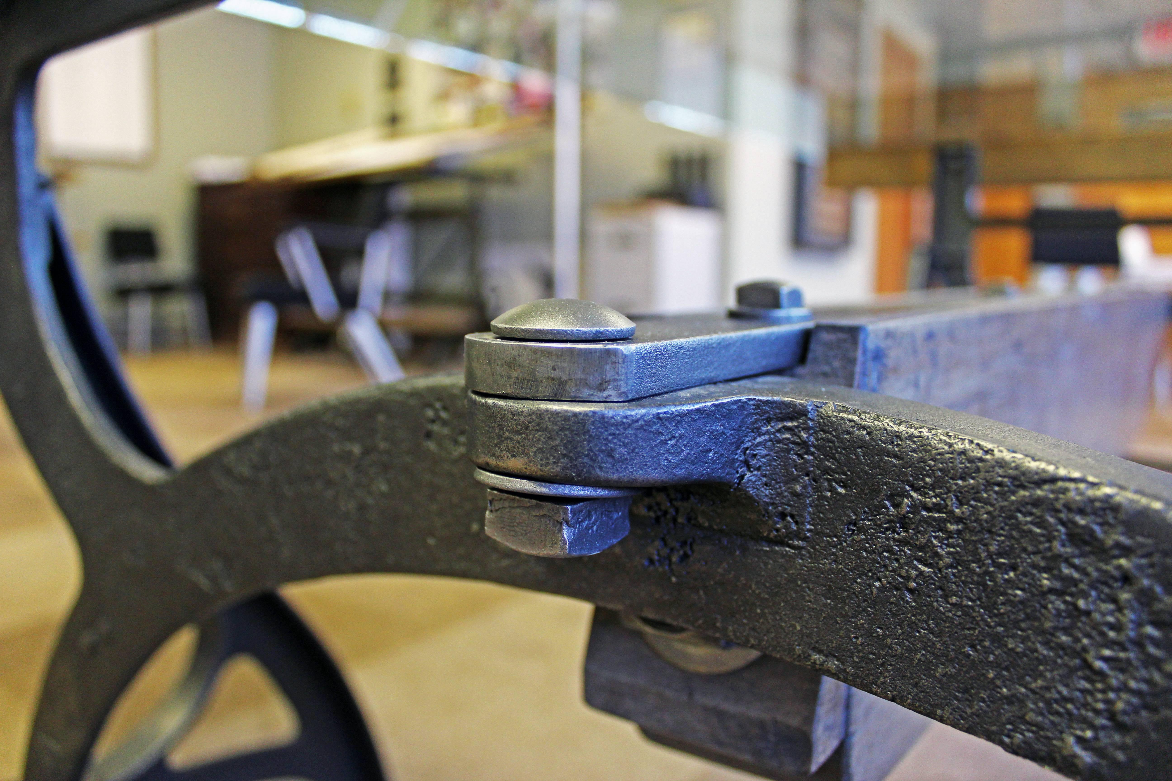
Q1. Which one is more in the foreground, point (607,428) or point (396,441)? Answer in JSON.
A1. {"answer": "point (607,428)"}

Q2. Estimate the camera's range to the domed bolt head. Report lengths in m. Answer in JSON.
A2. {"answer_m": 0.208}

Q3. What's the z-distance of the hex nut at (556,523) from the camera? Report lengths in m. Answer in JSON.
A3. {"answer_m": 0.211}

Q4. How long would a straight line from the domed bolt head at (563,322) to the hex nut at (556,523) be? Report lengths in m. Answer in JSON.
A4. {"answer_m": 0.036}

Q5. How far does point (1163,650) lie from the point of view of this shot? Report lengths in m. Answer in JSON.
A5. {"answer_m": 0.187}

